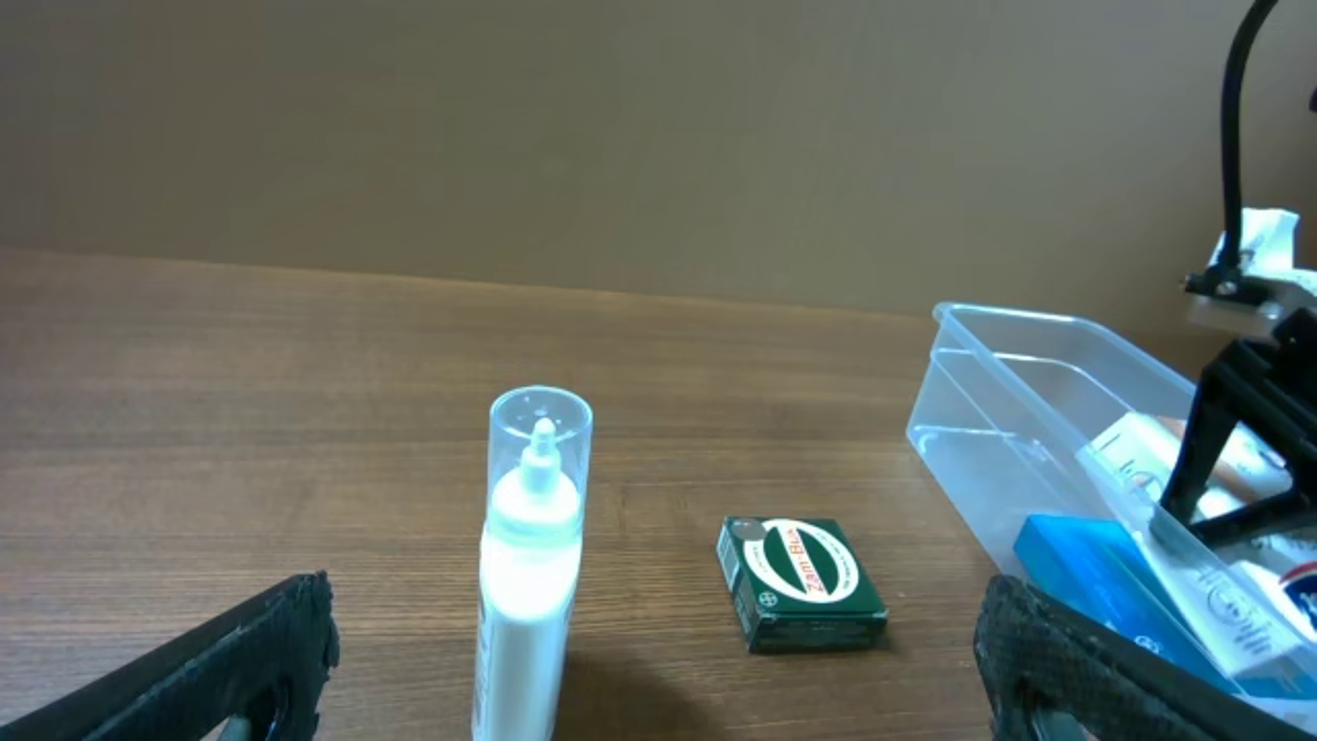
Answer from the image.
I'm wondering whether the green box is less wide than 10 cm. Yes or no? yes
Which is further into the scene, the bottle or the green box? the green box
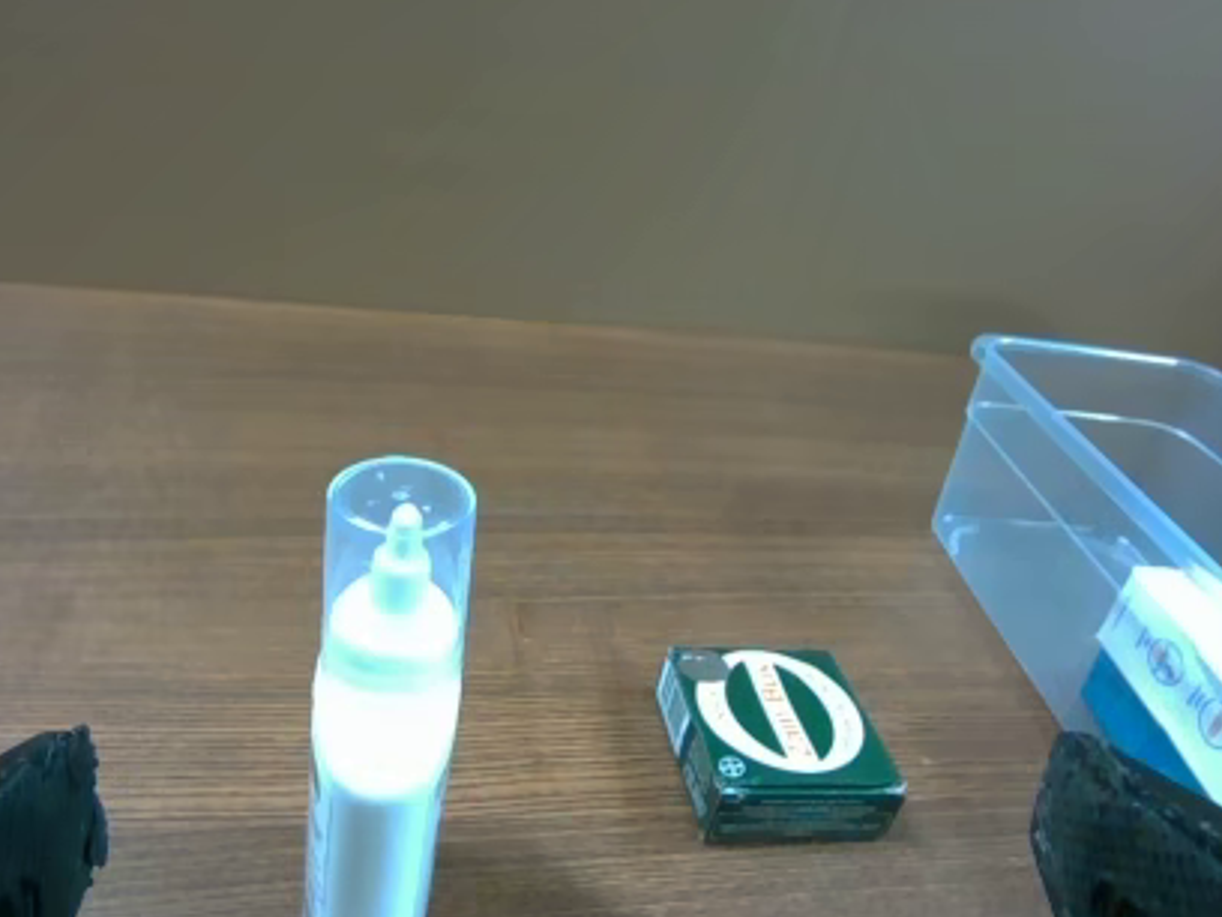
Which is further into the scene, the bottle or the container seen at <1154, 421>? the container
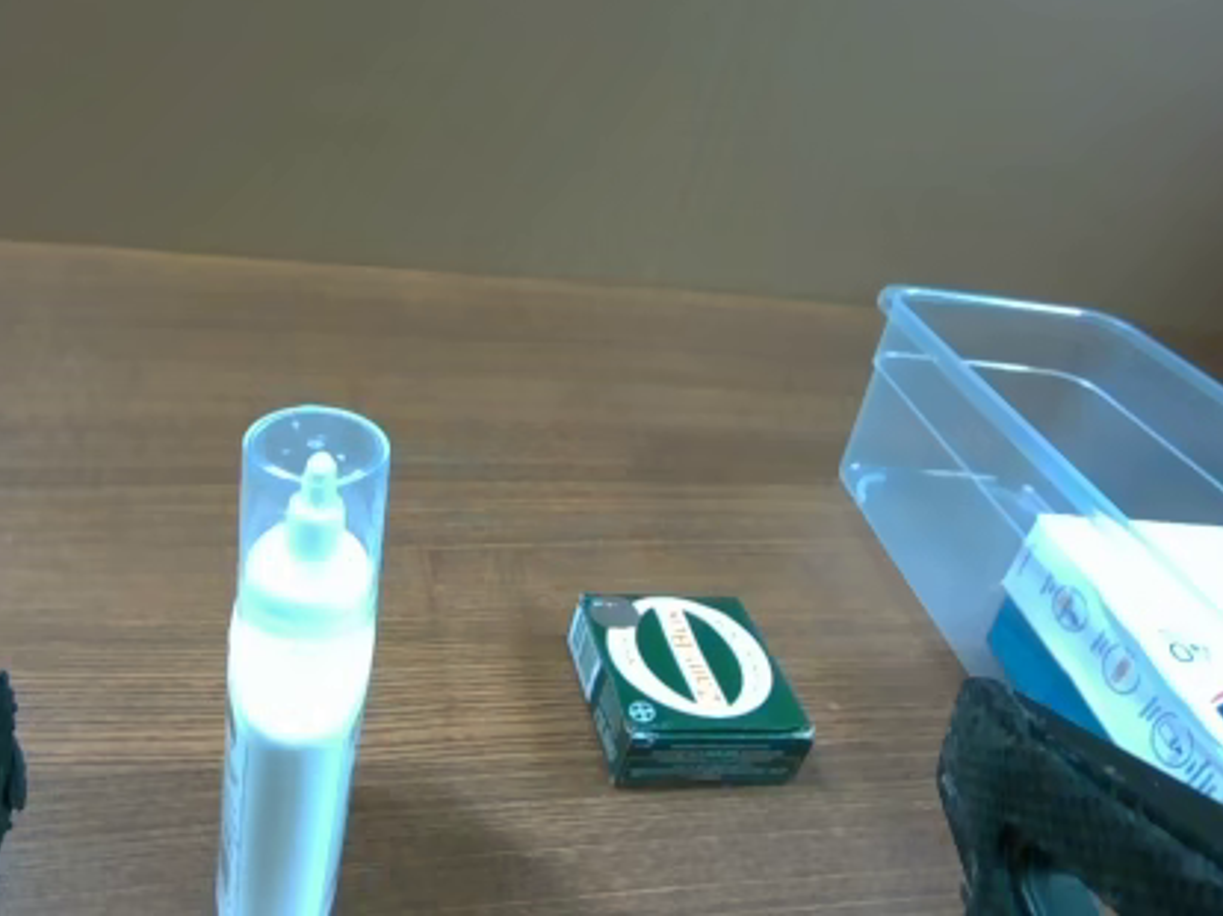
Which is further into the scene, the green box or the bottle? the green box
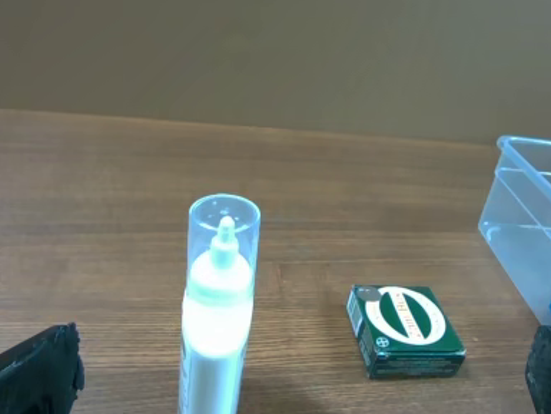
Which is further into the scene, the bottle or the container seen at <545, 217>? the container
